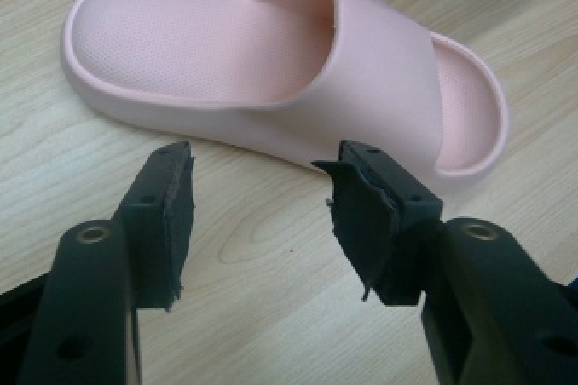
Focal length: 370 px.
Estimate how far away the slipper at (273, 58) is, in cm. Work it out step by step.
Real size ≈ 26.9 cm
Endpoints: (71, 11), (507, 114)
Size in pixels = sqrt((507 - 71)^2 + (114 - 11)^2) = 448 px
Distance = focal length * real size / size in pixels = 370 * 26.9 / 448 = 22.2 cm
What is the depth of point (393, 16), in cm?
19.0
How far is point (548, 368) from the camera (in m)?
0.047
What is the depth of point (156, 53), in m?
0.218
